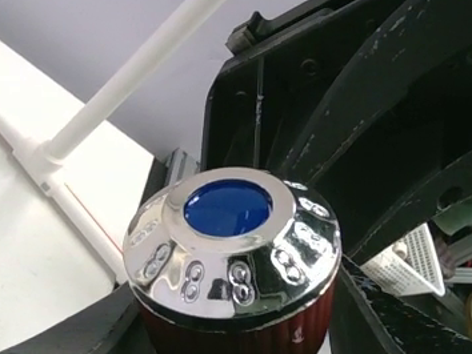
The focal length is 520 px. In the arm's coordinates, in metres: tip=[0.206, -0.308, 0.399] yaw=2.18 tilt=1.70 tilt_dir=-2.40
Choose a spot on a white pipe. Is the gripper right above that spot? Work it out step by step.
White pipe: pixel (196, 9)
Spot straight below the gripper: below the image
Gap right in the image ≈ 0.004 m
Gap up in the image ≈ 0.350 m
Image right, in the arm's axes = (cos(yaw), sin(yaw)) = (cos(2.18), sin(2.18)) = (-0.572, 0.820)
Image up, in the arm's axes = (-sin(yaw), cos(yaw)) = (-0.820, -0.572)
Move = gap right × image right + gap up × image up = 0.004 × (-0.572, 0.820) + 0.350 × (-0.820, -0.572) = (-0.289, -0.197) m
Target = tip + move = (0.206, -0.308) + (-0.289, -0.197) = (-0.083, -0.505) m
Length of the move = √((-0.289)² + (-0.197)²) = 0.350 m
Lined up (within 0.02 m)? 0.350 ≥ 0.02, so no
